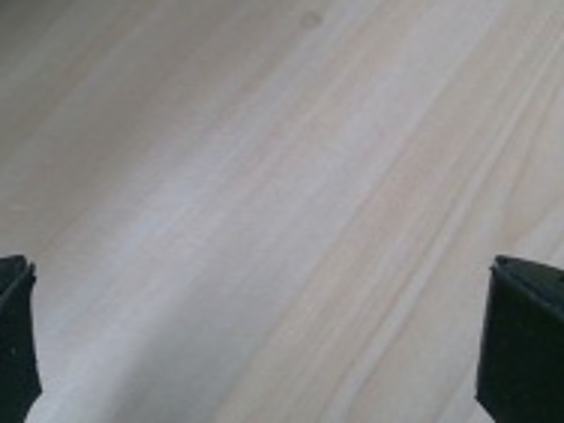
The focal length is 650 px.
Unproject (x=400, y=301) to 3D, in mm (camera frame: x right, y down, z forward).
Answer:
(30, 23, 170)

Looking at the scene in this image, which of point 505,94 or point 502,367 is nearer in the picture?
point 502,367

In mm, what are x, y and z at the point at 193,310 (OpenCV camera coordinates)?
(-22, 25, 161)

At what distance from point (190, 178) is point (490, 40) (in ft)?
0.323

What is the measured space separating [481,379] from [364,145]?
0.090 meters

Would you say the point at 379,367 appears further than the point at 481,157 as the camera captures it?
No

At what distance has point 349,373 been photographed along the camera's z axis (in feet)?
0.530

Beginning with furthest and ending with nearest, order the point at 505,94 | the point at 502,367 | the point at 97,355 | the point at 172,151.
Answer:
the point at 505,94
the point at 172,151
the point at 97,355
the point at 502,367

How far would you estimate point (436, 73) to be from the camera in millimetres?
196

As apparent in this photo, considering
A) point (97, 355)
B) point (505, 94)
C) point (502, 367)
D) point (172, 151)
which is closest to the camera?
point (502, 367)

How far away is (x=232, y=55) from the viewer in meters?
0.187

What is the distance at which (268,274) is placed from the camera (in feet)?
0.547

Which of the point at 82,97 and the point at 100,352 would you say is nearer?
the point at 100,352

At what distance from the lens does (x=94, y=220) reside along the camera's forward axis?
0.164 metres

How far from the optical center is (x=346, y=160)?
18.1 cm

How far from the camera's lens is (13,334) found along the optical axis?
3.30 inches

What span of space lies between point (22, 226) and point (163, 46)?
6.5cm

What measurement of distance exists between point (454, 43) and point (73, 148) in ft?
0.373

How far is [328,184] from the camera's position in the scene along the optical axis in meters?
0.178

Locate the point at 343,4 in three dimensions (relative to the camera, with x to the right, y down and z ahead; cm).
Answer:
(1.7, -6.0, 19.9)

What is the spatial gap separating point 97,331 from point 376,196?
0.081 meters

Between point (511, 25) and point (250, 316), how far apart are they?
0.118m

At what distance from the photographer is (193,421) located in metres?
0.152
